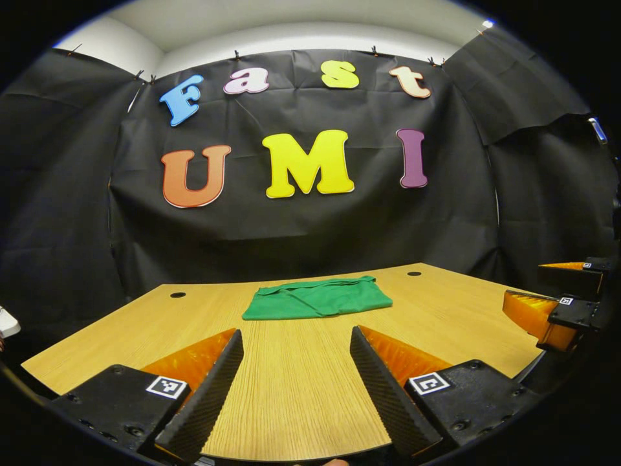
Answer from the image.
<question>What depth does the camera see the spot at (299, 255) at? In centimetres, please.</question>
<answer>approx. 69.8 centimetres</answer>
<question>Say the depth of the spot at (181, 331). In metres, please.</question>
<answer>approx. 0.301 metres</answer>
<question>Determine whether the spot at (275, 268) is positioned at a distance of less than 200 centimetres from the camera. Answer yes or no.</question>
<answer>yes</answer>
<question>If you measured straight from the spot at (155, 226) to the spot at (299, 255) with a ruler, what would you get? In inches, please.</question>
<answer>approx. 22.4 inches</answer>
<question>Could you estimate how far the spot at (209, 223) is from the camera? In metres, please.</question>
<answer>approx. 0.657 metres</answer>
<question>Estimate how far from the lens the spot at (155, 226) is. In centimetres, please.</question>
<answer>approx. 63.5 centimetres</answer>
